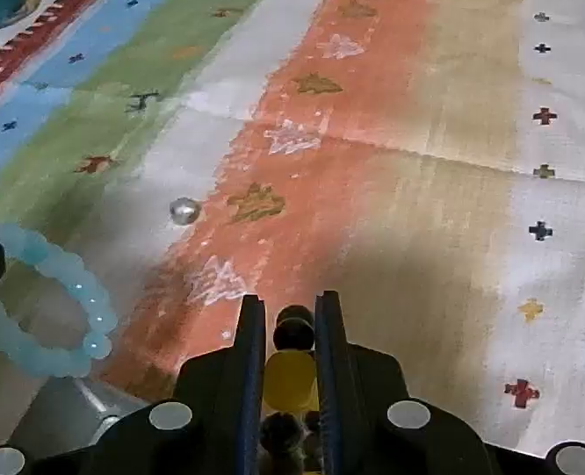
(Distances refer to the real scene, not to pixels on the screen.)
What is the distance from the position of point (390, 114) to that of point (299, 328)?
0.33 metres

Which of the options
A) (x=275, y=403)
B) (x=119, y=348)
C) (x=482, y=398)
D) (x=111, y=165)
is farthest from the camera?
(x=111, y=165)

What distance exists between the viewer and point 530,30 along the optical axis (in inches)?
18.74

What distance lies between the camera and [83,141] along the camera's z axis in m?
0.43

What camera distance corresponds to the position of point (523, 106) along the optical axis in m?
0.41

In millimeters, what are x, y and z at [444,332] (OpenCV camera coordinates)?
(87, 56, 301)

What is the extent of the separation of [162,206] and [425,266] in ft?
0.62

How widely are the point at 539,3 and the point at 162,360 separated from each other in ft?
1.69

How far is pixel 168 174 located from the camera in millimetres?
402

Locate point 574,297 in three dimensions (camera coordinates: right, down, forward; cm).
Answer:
(17.2, 4.0, 29.9)

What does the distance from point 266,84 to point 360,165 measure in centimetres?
12.8

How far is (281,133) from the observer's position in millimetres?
416

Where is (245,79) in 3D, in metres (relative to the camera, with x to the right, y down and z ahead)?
(-0.042, -0.139, 0.462)

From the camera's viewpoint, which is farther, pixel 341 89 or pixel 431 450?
pixel 341 89

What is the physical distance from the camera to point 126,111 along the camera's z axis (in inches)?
17.84

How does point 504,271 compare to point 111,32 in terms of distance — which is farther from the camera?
point 111,32

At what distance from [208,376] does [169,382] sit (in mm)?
215

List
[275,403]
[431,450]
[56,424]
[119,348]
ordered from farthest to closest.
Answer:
[119,348]
[56,424]
[275,403]
[431,450]

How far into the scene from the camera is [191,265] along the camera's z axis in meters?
0.35

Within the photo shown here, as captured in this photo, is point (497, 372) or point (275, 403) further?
point (497, 372)

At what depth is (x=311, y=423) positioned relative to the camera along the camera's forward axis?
4.61 inches

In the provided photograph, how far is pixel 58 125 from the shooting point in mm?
454

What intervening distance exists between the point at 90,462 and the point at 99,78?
0.49m
